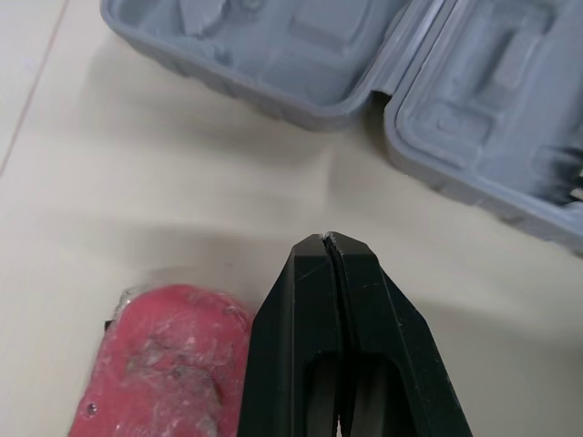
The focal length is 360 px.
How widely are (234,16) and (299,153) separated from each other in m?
0.07

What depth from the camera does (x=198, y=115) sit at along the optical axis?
0.15 metres

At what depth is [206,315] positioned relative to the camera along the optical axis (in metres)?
0.12

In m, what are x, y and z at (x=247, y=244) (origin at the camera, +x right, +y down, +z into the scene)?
(-0.017, 0.010, 0.135)

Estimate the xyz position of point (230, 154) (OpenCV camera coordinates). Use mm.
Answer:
(-26, -26, 146)

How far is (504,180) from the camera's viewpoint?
11.9cm

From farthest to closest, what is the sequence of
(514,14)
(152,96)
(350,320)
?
(152,96) → (514,14) → (350,320)

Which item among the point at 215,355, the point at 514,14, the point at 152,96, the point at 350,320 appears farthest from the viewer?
the point at 152,96

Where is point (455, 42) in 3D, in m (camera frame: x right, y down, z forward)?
(0.059, -0.064, 0.128)

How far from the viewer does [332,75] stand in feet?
0.47

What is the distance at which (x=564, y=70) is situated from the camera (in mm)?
127

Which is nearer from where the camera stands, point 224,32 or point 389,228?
point 389,228

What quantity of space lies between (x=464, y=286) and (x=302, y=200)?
64 millimetres

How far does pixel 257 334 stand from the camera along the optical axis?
0.06m

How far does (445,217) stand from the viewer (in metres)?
0.13

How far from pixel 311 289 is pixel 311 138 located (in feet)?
0.29

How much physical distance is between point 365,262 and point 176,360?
0.07 meters

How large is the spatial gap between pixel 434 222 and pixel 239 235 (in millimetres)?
72

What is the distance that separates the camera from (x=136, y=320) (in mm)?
118

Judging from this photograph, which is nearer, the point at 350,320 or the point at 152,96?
the point at 350,320

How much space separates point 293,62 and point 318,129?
0.107ft

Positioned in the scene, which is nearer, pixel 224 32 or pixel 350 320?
pixel 350 320

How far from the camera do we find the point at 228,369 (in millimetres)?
110
